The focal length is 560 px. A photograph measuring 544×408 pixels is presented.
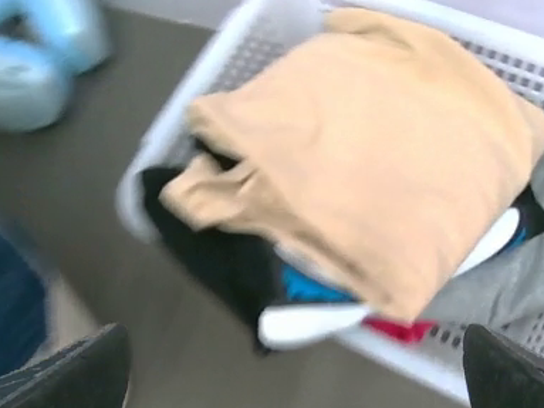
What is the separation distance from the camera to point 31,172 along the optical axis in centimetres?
57.2

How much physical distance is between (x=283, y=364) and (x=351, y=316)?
13.2 cm

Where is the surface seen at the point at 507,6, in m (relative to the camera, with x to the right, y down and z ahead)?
(0.182, -0.152, 0.432)

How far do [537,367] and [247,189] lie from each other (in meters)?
0.290

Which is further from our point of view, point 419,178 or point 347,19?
point 347,19

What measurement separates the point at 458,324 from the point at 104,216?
33.4cm

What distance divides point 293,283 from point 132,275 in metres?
0.216

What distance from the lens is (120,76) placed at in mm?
602

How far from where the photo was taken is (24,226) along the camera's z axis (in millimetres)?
547

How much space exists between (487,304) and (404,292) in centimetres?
10.3

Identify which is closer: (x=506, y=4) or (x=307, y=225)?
(x=307, y=225)

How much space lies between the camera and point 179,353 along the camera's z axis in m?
0.467

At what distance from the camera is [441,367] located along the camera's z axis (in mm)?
326

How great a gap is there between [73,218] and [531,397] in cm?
50.2

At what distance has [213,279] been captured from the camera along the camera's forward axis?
1.174ft

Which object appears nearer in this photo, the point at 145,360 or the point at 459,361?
the point at 459,361

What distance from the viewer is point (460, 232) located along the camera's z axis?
1.166 ft

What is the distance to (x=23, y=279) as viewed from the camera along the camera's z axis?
29.1cm

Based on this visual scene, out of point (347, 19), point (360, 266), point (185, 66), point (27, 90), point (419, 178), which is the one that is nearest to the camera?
point (360, 266)

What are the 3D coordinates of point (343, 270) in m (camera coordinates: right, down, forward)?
(0.045, 0.042, 0.348)

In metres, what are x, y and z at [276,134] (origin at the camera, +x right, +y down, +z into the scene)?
(0.004, -0.049, 0.403)

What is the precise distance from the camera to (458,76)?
418mm

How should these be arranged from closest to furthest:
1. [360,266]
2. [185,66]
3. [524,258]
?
1. [360,266]
2. [524,258]
3. [185,66]
